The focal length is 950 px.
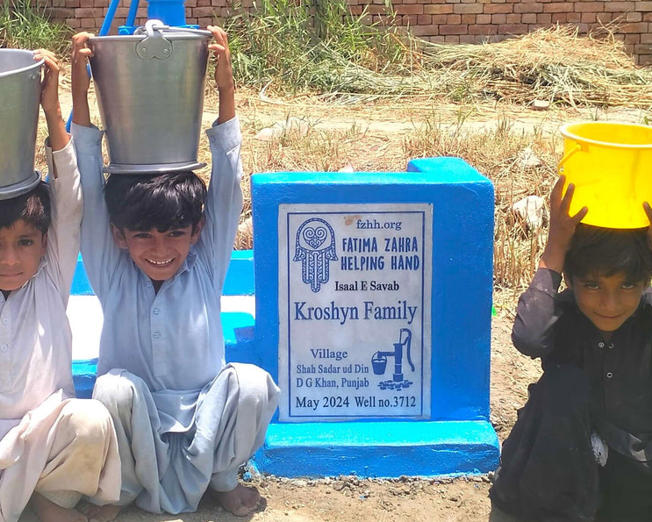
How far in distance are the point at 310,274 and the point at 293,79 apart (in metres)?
6.57

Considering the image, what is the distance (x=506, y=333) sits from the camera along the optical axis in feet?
13.9

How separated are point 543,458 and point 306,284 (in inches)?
35.6

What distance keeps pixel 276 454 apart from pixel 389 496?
0.38m

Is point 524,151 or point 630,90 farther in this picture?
point 630,90

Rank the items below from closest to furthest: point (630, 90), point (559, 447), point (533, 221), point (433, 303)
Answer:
1. point (559, 447)
2. point (433, 303)
3. point (533, 221)
4. point (630, 90)

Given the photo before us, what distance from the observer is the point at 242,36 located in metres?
9.77

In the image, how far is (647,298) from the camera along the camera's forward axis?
2.67 metres

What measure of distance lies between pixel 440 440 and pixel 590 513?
0.56m

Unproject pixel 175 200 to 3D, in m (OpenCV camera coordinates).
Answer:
(-0.42, -0.17, 2.65)

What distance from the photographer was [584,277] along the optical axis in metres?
2.59

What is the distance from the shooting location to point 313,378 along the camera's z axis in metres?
3.10

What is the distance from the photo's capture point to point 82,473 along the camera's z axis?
2.65 meters

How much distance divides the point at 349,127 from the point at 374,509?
16.7 ft

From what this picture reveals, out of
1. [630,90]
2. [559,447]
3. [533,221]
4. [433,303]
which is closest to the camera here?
[559,447]

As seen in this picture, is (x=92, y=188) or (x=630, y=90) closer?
(x=92, y=188)

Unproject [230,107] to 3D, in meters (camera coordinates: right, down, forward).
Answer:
(-0.28, -0.44, 2.73)

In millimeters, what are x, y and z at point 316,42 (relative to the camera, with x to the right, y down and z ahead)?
(-100, -2258, 9788)

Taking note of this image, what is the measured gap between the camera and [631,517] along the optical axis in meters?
2.69

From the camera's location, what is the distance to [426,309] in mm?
3052

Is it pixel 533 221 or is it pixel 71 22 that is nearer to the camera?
pixel 533 221

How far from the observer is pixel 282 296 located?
3.02 meters

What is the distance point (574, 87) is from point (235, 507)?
23.1 feet
